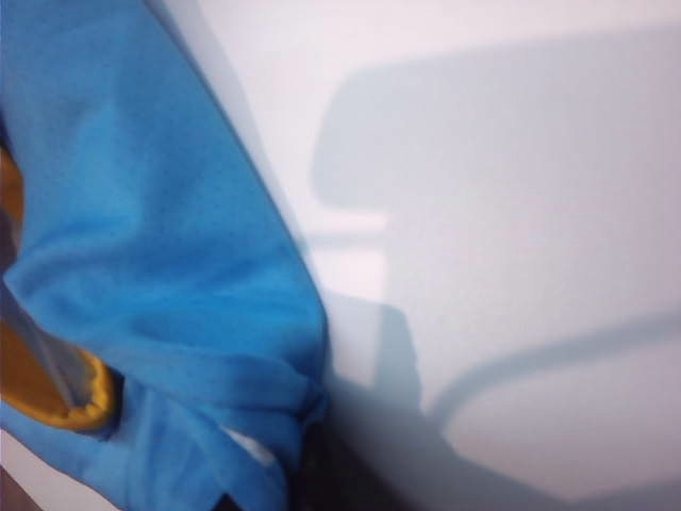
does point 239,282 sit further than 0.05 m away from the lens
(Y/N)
Y.
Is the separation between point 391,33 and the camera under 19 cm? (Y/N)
Y.
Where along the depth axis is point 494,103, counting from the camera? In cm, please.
8.6 cm.
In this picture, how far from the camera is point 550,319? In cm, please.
8.3 cm.
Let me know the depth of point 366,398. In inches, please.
4.4 in.
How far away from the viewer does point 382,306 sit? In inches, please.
4.2 in.
